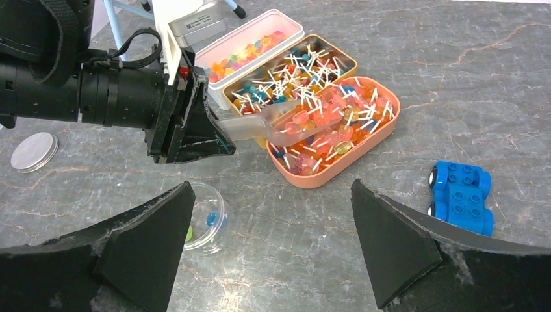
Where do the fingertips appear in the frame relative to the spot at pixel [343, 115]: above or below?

below

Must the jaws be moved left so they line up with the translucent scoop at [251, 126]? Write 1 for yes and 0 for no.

1

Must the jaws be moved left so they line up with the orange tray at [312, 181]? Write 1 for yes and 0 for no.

0

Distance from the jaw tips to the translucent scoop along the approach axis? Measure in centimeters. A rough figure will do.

16

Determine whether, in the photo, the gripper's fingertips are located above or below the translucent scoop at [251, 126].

below

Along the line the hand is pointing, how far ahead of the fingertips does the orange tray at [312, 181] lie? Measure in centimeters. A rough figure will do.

12

